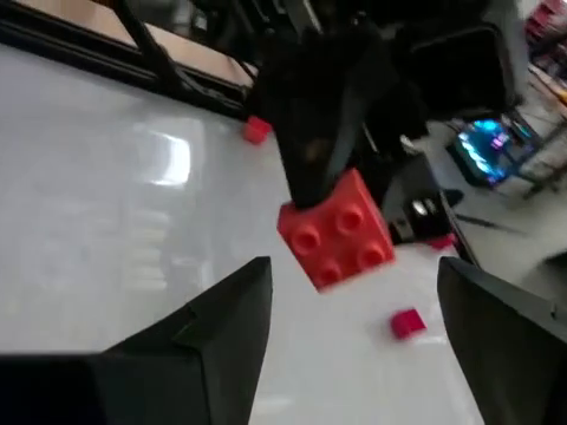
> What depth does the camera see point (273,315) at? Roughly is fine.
0.40 metres
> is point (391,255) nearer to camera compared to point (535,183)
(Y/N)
Y
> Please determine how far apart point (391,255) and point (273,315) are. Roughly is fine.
0.28 metres
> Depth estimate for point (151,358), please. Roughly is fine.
0.05 metres
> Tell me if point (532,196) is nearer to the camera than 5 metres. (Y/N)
Y
